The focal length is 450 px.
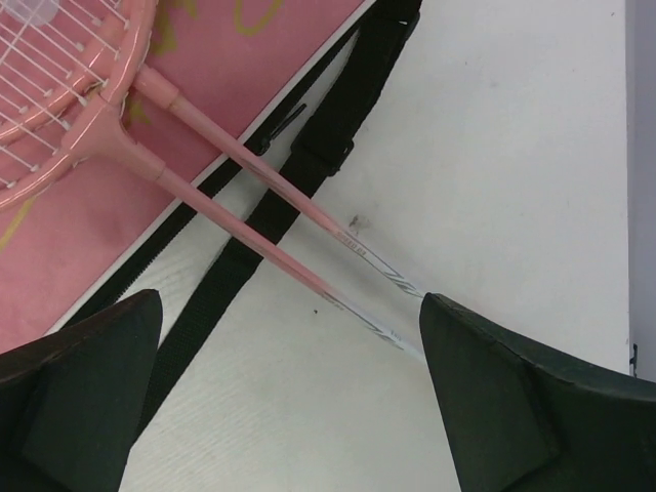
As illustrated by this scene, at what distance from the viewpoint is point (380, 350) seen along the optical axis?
262 mm

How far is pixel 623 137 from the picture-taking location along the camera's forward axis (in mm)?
279

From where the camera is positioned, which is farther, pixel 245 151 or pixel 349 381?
pixel 349 381

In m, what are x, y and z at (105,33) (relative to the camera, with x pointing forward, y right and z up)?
(0.140, -0.073, 0.070)

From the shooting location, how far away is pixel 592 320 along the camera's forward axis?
0.34 metres

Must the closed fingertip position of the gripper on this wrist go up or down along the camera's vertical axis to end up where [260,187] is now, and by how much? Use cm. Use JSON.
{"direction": "up", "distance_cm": 4.4}

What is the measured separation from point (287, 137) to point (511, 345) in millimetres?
128

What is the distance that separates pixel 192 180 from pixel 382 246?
106mm

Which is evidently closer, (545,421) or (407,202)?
(545,421)

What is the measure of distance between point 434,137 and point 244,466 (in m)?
0.21

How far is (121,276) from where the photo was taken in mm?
185

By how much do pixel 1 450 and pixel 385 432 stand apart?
0.26 m

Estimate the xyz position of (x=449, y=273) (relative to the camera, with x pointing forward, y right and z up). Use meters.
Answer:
(0.261, 0.069, -0.016)

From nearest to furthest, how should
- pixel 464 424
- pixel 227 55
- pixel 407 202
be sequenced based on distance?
pixel 464 424 < pixel 227 55 < pixel 407 202

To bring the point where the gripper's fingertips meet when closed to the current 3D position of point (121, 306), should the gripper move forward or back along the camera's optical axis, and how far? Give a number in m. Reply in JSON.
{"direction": "back", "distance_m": 0.029}

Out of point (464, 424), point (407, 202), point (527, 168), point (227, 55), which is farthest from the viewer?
point (527, 168)

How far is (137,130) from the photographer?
0.16 metres

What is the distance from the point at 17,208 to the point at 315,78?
0.13 metres

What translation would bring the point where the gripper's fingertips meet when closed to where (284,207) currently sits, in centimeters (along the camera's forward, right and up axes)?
(5.1, -0.7, 3.5)

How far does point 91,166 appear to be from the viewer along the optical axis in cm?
16.6

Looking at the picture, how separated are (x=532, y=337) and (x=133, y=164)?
0.28 meters

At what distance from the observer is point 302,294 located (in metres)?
0.23

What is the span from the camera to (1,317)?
0.17 metres

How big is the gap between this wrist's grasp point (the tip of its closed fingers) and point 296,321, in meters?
0.09

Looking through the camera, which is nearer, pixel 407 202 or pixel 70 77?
pixel 70 77

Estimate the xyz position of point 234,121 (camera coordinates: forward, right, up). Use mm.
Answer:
(170, -36, 48)

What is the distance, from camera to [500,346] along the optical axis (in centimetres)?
9.6
